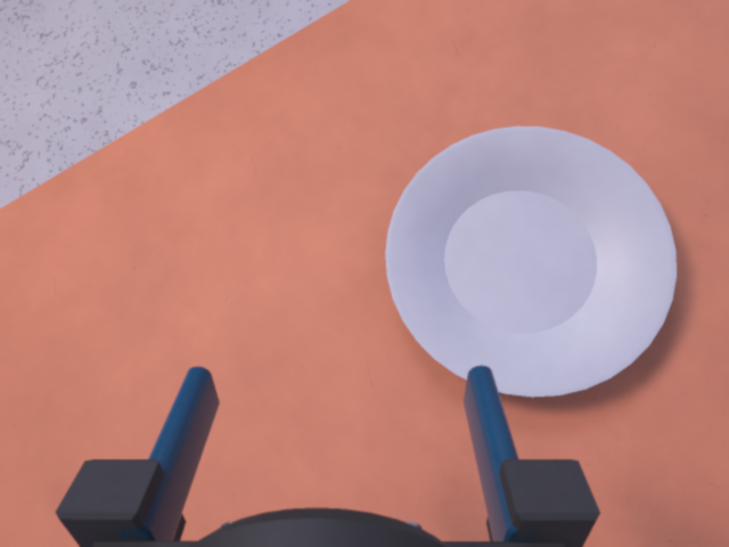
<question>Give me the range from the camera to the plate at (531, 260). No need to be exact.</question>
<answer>251 millimeters</answer>
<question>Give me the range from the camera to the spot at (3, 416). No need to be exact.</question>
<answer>277 millimeters</answer>
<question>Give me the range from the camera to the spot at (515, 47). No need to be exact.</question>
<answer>285 millimeters</answer>
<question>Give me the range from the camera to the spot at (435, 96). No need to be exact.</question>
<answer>285 millimeters</answer>
